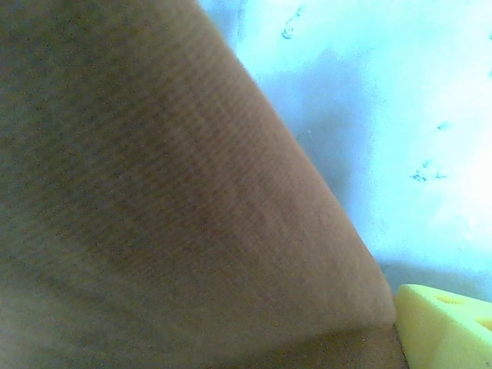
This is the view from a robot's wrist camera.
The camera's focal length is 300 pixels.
Which horizontal and vertical shift centers the end effector on the cloth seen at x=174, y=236? [inches] Number only. Use signs: + is right and up.
Answer: [-0.5, 1.5]
